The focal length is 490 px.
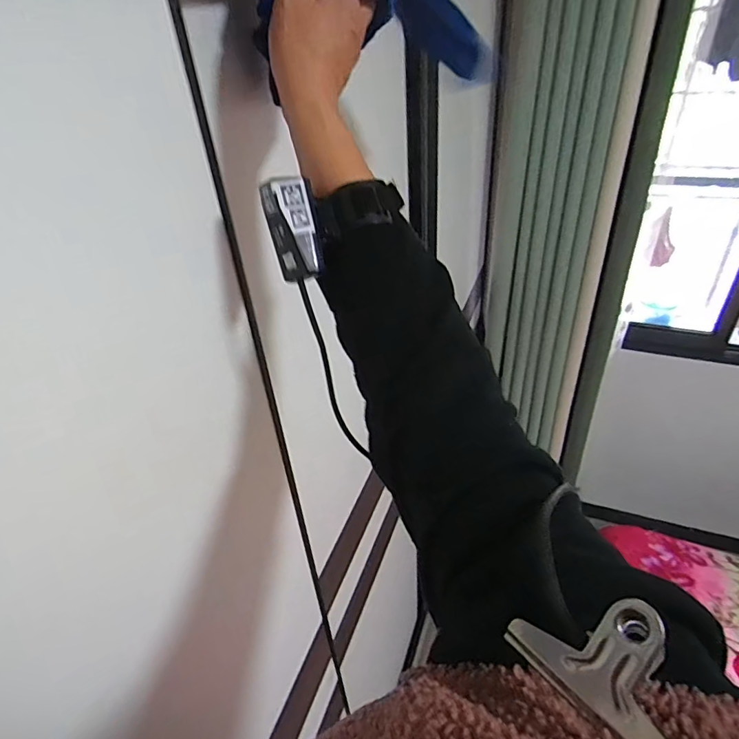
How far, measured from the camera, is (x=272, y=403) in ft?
1.63

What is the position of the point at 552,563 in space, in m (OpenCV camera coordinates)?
(0.078, 0.082, 0.207)

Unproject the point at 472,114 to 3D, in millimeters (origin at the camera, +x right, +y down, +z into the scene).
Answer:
(242, -600, 1147)

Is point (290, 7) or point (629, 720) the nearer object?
point (629, 720)

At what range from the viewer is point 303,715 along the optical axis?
0.75 meters

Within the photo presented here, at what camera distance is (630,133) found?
1171mm

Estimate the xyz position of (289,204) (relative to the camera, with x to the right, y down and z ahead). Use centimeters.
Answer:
(-5.6, -11.4, 33.8)

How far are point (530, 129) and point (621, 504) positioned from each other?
191.8 cm

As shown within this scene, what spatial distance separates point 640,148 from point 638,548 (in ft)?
3.99

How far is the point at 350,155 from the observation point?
365mm

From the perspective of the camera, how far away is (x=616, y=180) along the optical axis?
124.4 centimetres

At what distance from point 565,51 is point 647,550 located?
1.46 m

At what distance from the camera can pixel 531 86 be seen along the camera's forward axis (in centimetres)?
122.2

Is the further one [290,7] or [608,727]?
[290,7]

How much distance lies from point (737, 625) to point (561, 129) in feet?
4.80

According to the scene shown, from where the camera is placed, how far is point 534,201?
53.15 inches

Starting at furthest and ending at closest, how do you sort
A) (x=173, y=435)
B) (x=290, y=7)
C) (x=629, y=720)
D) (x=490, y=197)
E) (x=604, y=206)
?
(x=490, y=197) > (x=604, y=206) > (x=173, y=435) > (x=290, y=7) > (x=629, y=720)

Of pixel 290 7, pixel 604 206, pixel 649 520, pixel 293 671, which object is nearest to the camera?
pixel 290 7

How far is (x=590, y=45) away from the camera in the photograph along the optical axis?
1094 millimetres

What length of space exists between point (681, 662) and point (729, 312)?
178.4 centimetres

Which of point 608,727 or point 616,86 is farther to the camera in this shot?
point 616,86

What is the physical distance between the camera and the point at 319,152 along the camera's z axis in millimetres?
361

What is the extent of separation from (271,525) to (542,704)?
405 mm
